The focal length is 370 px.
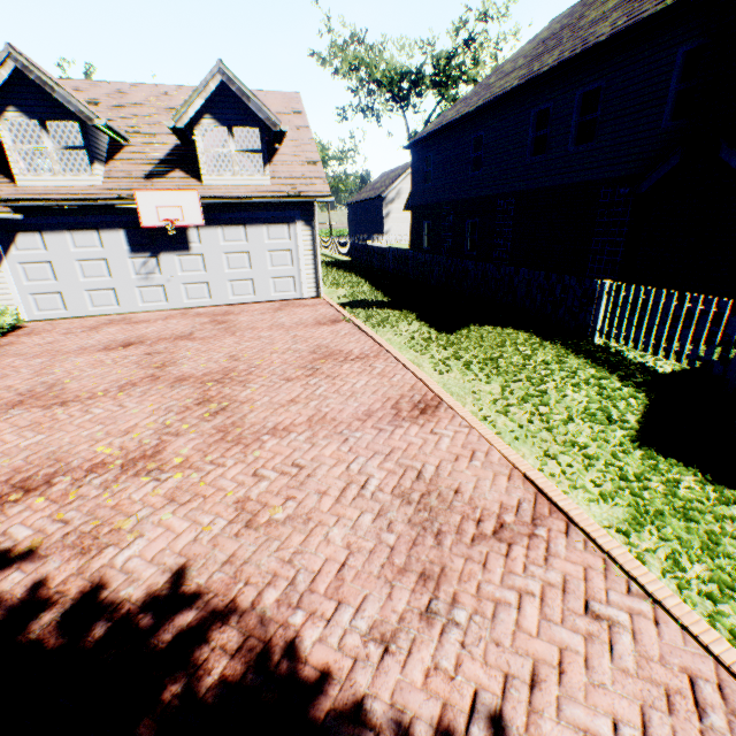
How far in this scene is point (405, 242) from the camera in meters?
49.4

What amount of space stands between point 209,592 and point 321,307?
1026cm

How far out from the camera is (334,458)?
15.9 feet

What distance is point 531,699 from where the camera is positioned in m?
2.55

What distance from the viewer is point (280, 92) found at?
15.6 m

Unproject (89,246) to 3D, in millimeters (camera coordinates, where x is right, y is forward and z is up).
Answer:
(-8697, 11477, 3784)

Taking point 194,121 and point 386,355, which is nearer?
point 386,355

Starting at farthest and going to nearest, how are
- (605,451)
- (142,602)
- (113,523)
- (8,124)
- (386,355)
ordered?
(8,124) → (386,355) → (605,451) → (113,523) → (142,602)

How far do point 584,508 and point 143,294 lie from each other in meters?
13.5

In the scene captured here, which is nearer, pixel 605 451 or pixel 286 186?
pixel 605 451

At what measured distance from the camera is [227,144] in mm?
18031

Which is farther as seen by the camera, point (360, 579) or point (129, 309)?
point (129, 309)

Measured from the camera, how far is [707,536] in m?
3.75

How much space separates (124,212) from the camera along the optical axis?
11398mm

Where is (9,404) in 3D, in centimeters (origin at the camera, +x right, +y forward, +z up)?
(-621, 638, -63)

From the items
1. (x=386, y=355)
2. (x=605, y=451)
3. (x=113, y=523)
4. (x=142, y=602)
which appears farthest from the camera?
(x=386, y=355)

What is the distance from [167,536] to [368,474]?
2.24 meters

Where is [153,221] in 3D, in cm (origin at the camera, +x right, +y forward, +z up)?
(-658, 1130, 450)

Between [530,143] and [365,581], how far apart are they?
15.4m

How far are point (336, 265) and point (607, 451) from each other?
2129cm

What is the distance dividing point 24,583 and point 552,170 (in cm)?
1579

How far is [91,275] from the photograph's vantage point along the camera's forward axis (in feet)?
38.5

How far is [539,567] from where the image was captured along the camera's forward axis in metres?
3.44
